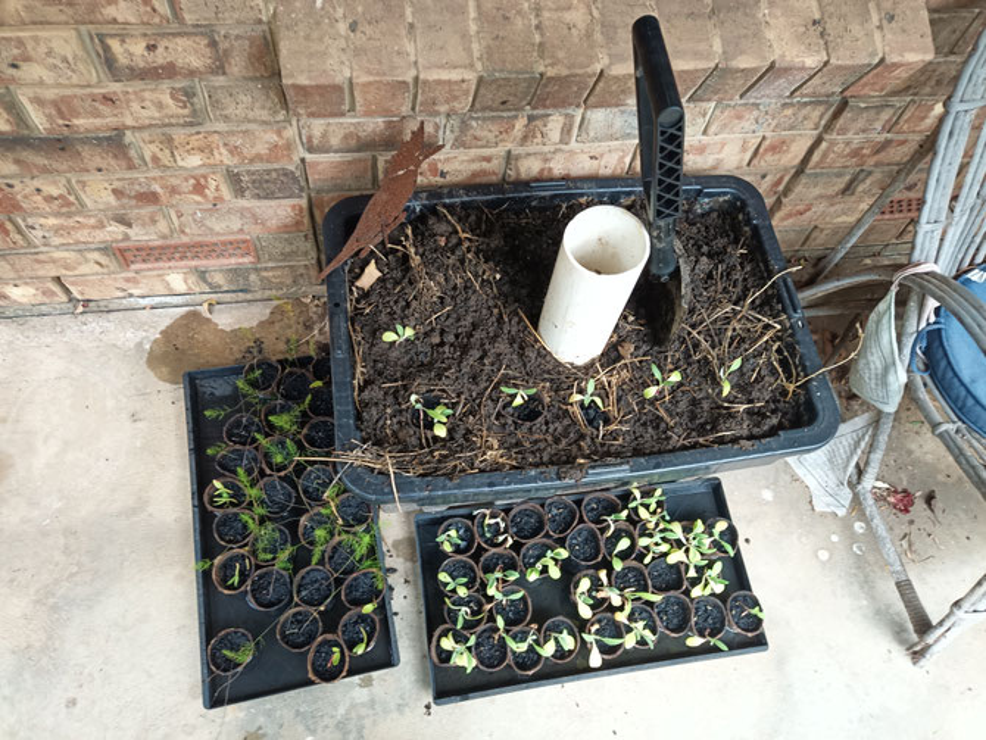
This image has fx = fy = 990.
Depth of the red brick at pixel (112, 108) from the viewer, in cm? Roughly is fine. That's 128 cm.
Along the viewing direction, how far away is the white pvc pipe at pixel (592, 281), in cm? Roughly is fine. I'd say 118 cm.
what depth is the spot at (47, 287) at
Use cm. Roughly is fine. About 161 cm from the camera.
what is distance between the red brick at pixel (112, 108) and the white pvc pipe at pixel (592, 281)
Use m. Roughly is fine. Roughly 0.66 m in a straight line.
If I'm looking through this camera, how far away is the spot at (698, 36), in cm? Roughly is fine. 125 cm from the camera.
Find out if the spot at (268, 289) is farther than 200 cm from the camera No.
